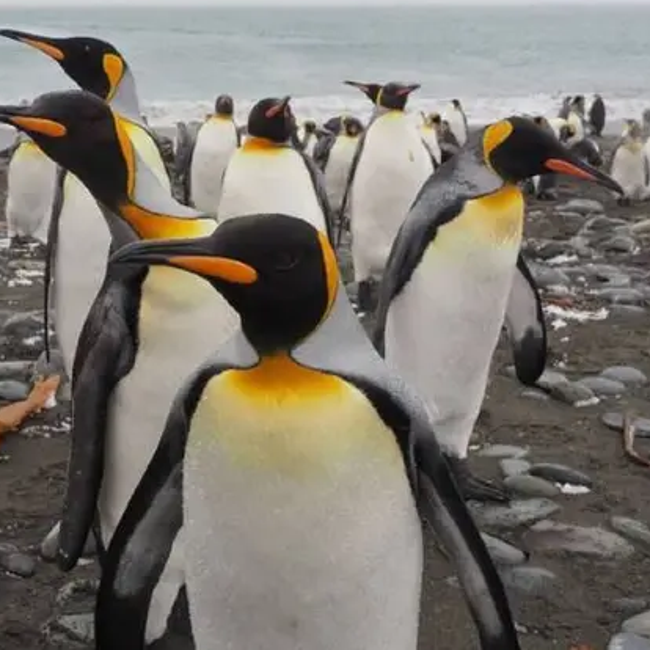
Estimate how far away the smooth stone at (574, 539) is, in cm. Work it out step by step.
Opposite edges: (526, 533), (635, 548)
Physical size ≈ 33.9 cm
Size in the image = sqrt((635 - 526)^2 + (548 - 533)^2) = 110 px
Focal length ≈ 1110 px
Distance from the camera = focal length * physical size / size in the image = 1110 * 33.9 / 110 = 342.1 cm
